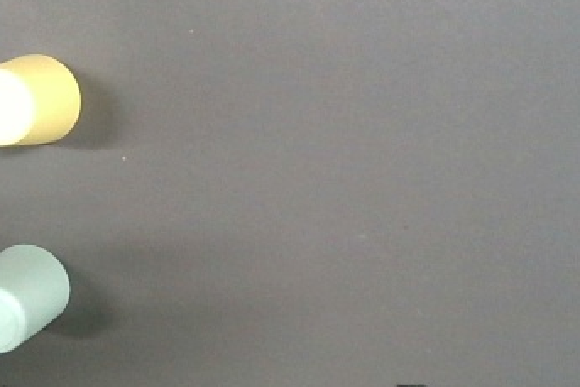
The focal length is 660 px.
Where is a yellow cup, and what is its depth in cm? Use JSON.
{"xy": [22, 102], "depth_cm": 47.3}
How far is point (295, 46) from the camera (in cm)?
54.1
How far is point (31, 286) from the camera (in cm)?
53.6
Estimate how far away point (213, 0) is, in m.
0.536
